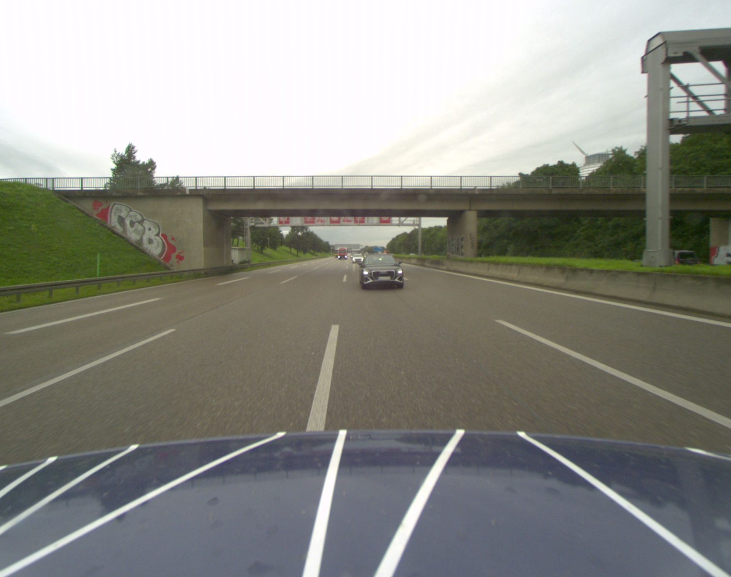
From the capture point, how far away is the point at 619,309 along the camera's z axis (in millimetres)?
9345

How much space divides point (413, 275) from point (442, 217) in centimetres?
1315

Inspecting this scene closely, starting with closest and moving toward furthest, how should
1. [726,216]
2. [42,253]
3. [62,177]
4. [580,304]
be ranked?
1. [580,304]
2. [42,253]
3. [62,177]
4. [726,216]

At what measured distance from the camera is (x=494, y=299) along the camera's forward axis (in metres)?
11.5

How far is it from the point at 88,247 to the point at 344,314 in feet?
73.3

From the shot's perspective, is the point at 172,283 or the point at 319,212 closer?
the point at 172,283

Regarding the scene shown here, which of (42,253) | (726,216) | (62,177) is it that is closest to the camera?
(42,253)

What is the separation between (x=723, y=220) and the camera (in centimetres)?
3499

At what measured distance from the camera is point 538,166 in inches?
2780

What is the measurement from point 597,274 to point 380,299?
681 cm

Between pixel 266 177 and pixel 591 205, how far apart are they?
87.3ft

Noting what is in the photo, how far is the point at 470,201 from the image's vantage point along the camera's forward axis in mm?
28873

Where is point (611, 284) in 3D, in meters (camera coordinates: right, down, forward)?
(7.14, -0.15, 10.67)

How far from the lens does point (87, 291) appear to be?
1533 centimetres

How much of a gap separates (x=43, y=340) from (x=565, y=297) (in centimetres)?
1408

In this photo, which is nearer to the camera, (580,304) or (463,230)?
(580,304)

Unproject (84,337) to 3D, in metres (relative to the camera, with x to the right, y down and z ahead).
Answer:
(-6.24, 1.07, 7.43)

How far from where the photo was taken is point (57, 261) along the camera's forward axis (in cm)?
1934

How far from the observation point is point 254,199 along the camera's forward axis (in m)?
27.9

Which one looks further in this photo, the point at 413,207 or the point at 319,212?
the point at 319,212

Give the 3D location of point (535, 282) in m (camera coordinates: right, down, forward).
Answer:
(6.89, -0.30, 14.73)

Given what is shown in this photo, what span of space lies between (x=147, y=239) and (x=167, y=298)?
1701 centimetres

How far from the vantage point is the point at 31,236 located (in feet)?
65.5
